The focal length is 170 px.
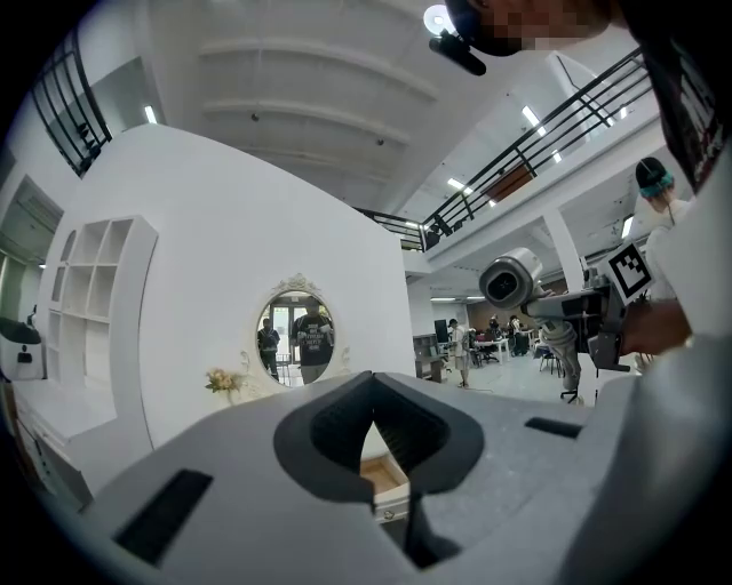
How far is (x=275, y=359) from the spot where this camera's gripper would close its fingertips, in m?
0.989

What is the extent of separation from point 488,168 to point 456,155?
6.360 ft

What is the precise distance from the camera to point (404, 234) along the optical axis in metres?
3.747

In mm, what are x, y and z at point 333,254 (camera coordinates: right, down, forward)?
(-233, -237, 1150)

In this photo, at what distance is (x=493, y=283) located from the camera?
0.214 metres

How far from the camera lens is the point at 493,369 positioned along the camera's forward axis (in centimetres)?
400.2

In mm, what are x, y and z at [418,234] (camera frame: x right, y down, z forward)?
(1213, -1303, 3960)

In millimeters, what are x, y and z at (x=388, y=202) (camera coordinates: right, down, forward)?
(689, -2873, 5376)

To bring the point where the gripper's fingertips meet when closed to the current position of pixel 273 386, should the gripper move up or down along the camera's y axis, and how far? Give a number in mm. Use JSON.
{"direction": "down", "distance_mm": 486}

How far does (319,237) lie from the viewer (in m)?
1.143

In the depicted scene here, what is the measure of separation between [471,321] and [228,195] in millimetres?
7290

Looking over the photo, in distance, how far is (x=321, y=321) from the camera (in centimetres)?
102.2

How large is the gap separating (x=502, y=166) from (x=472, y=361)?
203.87 inches

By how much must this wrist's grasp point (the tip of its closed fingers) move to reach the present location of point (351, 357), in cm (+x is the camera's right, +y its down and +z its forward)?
(-10.6, 36.8, 90.7)

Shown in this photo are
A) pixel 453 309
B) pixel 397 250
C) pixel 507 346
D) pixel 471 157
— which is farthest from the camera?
pixel 453 309

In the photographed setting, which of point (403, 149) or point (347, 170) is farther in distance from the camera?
point (347, 170)

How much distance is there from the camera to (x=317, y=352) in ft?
3.183

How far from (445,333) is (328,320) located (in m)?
4.318

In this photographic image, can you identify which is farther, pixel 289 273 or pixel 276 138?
pixel 276 138

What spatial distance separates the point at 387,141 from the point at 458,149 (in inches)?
76.31

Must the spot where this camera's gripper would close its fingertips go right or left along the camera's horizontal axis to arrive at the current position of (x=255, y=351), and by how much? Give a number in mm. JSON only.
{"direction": "left", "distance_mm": 617}

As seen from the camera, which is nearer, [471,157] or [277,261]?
[277,261]

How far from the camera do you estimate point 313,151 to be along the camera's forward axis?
3.910 meters

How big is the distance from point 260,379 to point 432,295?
5002 mm

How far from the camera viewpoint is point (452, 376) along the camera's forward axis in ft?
13.471

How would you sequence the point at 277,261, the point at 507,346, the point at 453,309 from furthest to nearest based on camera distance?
1. the point at 453,309
2. the point at 507,346
3. the point at 277,261

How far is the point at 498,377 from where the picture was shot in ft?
11.281
